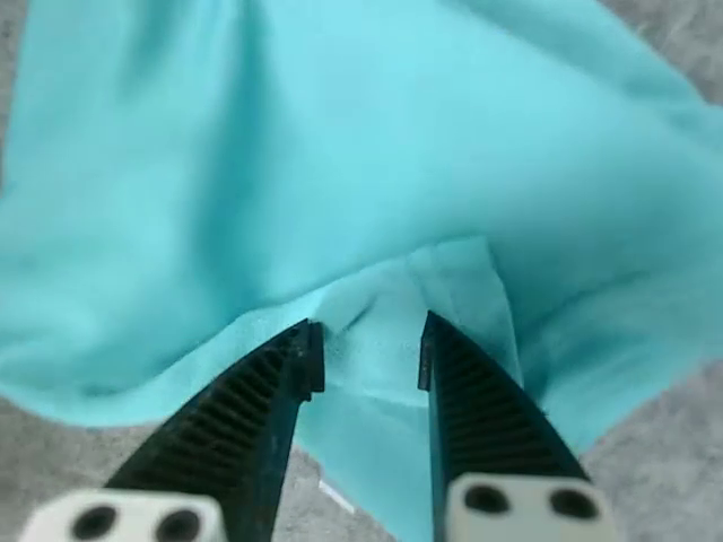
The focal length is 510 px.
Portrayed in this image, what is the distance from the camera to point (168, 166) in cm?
13.2

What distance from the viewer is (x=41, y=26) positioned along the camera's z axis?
0.404ft

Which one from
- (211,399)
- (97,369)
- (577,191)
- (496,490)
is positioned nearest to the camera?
(496,490)

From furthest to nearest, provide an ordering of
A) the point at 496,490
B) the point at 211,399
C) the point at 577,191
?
the point at 577,191
the point at 211,399
the point at 496,490

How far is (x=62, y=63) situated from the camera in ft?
0.413

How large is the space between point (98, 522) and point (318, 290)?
7.8 cm

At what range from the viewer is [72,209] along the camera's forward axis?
0.139m

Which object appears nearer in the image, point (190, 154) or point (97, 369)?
point (190, 154)

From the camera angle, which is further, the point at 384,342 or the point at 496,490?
the point at 384,342

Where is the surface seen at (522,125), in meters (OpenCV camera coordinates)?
(0.039, -0.032, 0.121)

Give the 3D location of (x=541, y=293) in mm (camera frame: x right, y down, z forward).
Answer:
(49, 8, 135)

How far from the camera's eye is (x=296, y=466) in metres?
0.194

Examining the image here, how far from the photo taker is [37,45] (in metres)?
0.125

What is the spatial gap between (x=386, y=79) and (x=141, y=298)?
0.295ft

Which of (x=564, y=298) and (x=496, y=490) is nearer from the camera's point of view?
(x=496, y=490)

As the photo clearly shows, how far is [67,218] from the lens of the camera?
140 mm

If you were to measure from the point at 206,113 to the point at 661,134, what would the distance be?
0.352ft

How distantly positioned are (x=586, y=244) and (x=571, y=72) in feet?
0.136

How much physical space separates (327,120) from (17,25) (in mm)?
79

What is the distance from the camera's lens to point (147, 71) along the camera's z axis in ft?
0.414

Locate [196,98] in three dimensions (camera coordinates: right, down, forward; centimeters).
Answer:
(-3.9, -4.0, 12.6)

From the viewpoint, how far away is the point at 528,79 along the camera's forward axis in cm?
11.7
